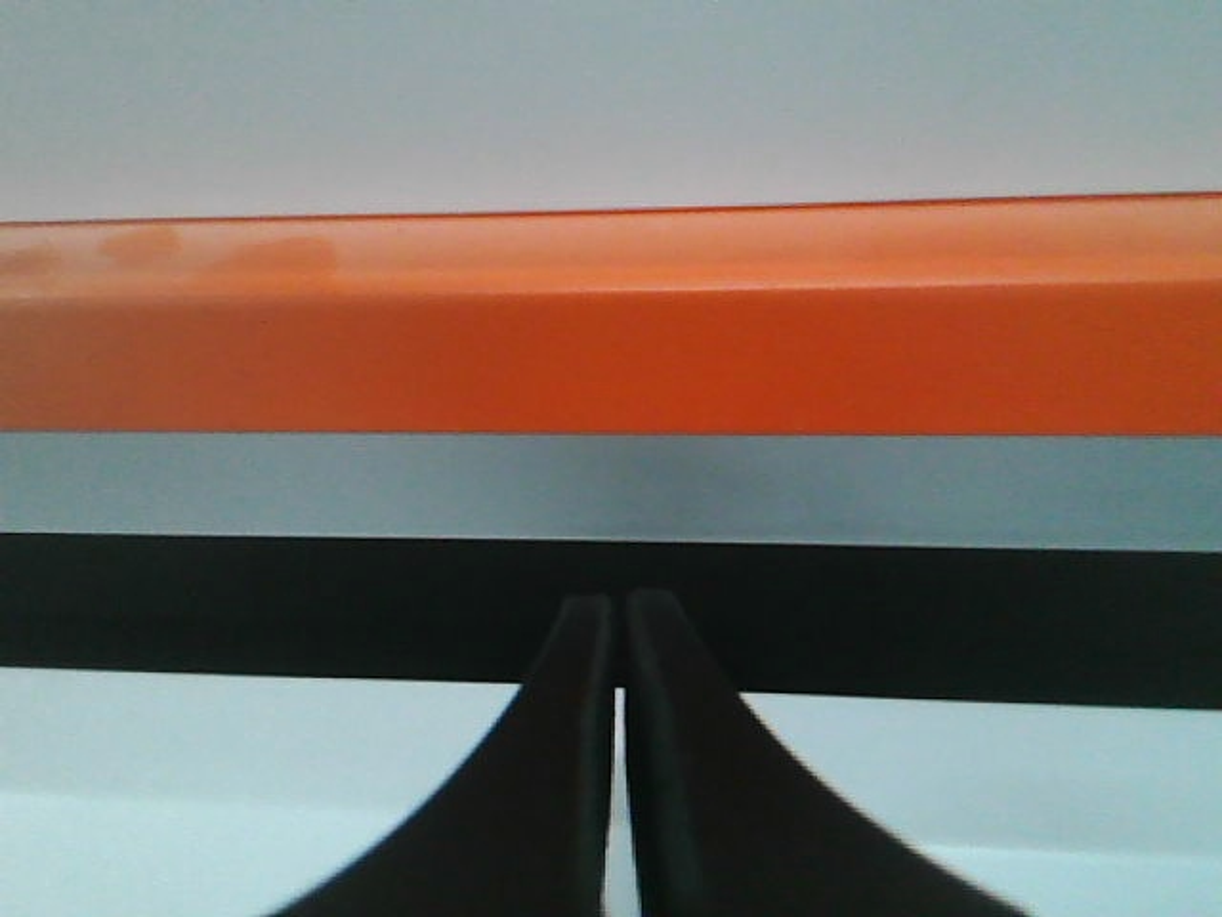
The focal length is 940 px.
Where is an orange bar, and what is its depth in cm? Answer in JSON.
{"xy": [951, 316], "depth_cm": 11.5}
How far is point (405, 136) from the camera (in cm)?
13.8
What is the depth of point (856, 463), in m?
0.18
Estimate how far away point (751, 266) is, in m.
0.12
